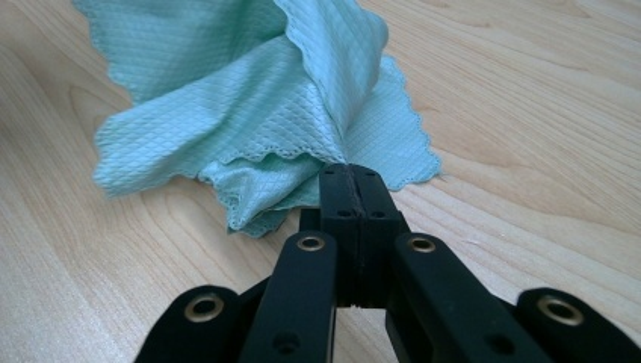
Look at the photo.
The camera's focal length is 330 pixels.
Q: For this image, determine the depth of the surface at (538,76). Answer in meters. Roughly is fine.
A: The z-distance from the camera to the surface at (538,76) is 0.20 m.
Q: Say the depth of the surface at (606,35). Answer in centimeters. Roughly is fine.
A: Looking through the camera, the surface at (606,35) is about 22 cm away.
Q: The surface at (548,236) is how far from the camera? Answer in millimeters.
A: The estimated depth of the surface at (548,236) from the camera is 139 mm.
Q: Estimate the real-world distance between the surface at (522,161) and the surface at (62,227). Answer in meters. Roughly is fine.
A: A string stretched from the surface at (522,161) to the surface at (62,227) would measure 0.21 m.
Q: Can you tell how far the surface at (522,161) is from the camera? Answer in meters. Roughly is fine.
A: Seen from the camera, the surface at (522,161) lies at a depth of 0.16 m.
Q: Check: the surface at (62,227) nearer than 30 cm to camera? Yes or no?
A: Yes
